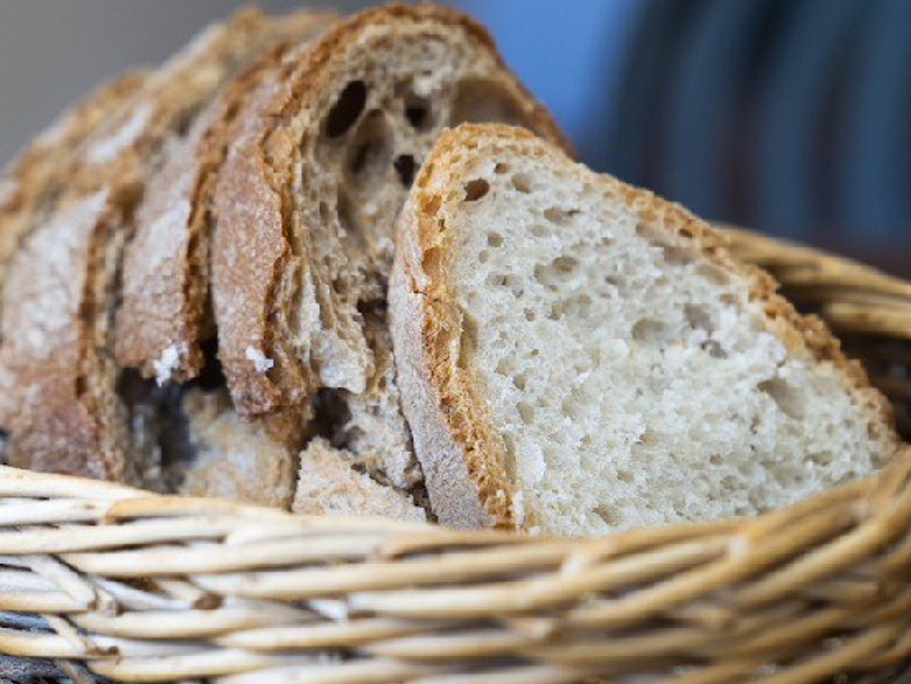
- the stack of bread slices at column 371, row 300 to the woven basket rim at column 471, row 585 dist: 10.5 cm
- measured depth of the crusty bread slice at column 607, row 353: 30.6 cm
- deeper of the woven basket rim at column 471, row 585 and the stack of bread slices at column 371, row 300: the stack of bread slices
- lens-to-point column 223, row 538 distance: 23.2 cm
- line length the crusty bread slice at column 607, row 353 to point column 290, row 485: 7.1 cm
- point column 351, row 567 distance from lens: 22.3 cm
